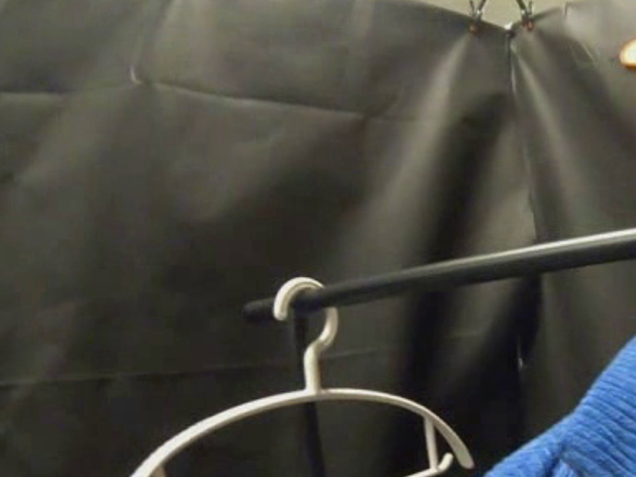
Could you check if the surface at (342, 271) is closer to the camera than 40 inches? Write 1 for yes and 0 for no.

1

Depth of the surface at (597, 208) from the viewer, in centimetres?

roughly 74.7 centimetres

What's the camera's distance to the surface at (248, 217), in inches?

roughly 25.6 inches

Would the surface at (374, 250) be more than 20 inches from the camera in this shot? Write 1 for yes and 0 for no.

1

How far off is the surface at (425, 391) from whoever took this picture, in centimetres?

roughly 66.9 centimetres

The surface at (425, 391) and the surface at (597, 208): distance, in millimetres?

roughly 425 millimetres

